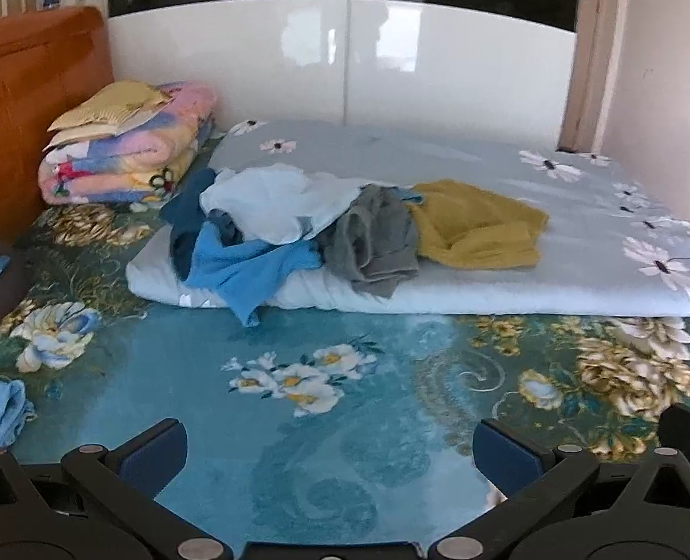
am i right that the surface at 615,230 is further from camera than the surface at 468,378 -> yep
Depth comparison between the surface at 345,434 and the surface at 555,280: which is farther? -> surface at 555,280
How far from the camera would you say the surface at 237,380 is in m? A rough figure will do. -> 0.65
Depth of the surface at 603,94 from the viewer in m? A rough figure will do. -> 2.95
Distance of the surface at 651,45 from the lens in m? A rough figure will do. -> 2.28
